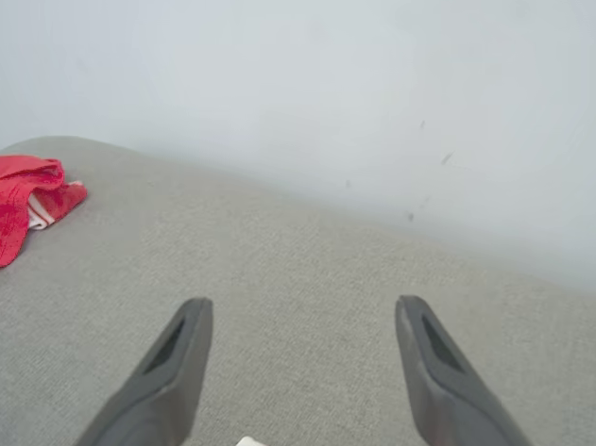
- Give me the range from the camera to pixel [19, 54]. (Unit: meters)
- 0.82 meters
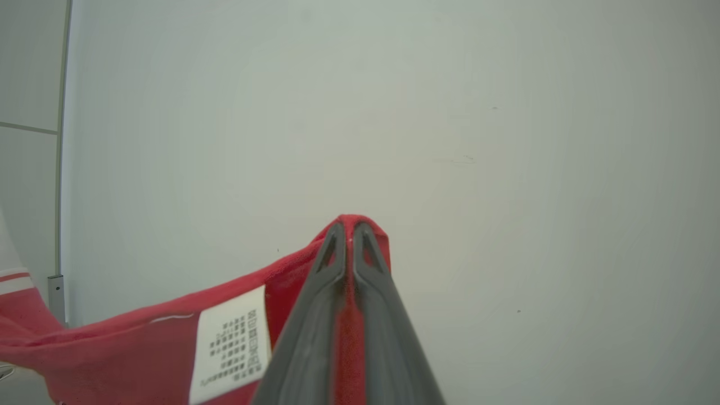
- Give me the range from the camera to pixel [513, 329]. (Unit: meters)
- 0.54 meters
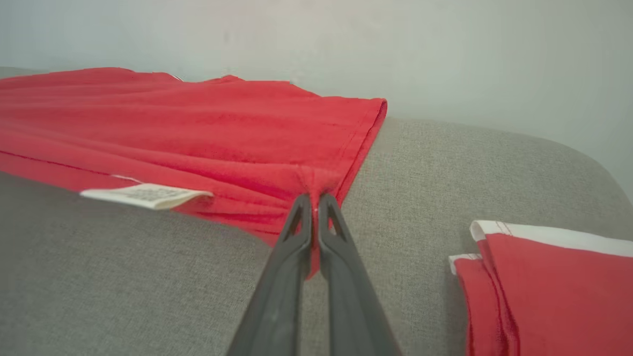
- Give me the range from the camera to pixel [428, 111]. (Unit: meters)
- 0.44 meters
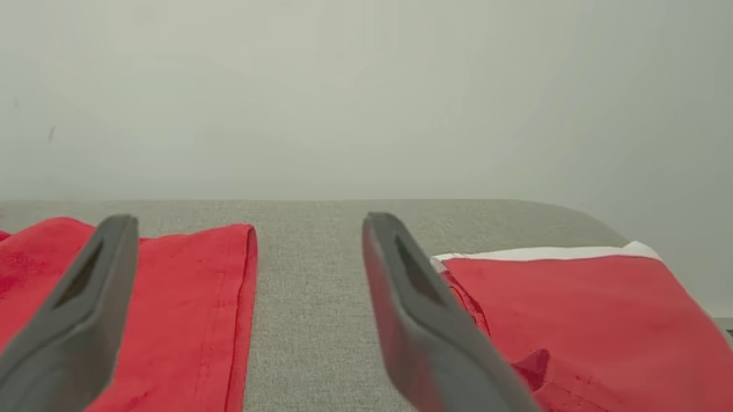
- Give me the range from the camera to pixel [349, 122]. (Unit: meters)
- 0.62 meters
